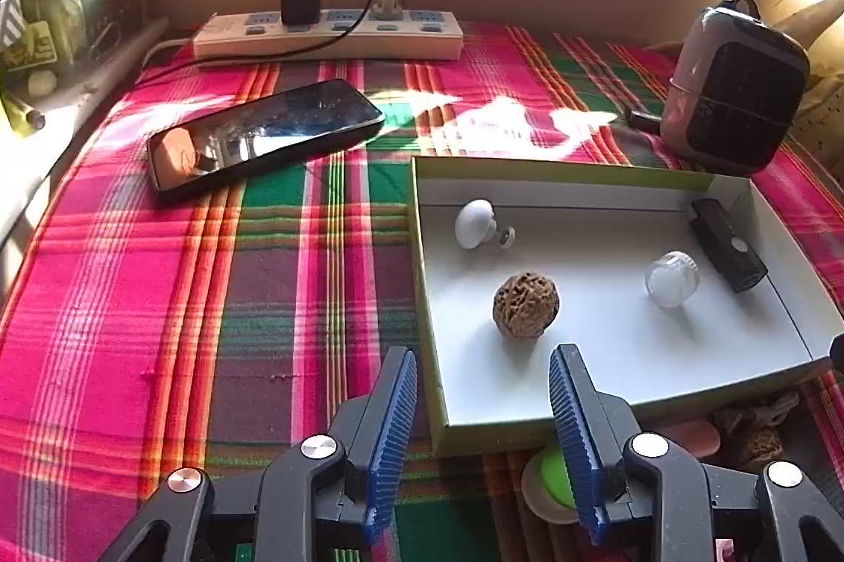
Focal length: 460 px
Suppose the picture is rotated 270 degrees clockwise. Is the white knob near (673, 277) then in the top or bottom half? Top.
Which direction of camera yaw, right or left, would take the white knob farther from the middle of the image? Left.
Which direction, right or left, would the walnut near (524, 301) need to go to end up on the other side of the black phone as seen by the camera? Left.
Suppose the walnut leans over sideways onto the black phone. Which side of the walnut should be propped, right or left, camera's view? Left.
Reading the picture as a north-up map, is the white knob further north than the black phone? No.
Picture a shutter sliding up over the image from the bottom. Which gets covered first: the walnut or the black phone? The walnut.
